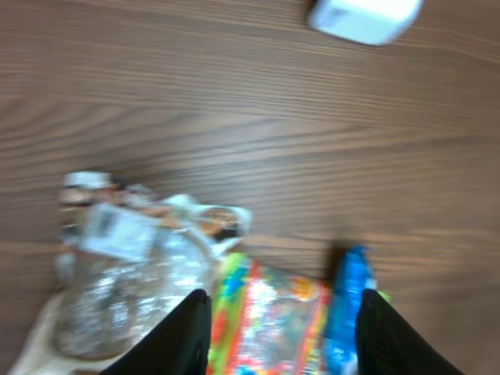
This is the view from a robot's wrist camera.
Prompt: Test item: indicate whether the white barcode scanner is located left or right of the gripper.
Response: right

Prompt: The white barcode scanner: how far above or below the gripper axis, as the wrist camera sees it in metres? A rough figure will do.
Response: up 0.07

Prompt: What distance along the pointing axis separates the jaws from the white barcode scanner in metres? A rough figure will do. Digits only.
Response: 0.30

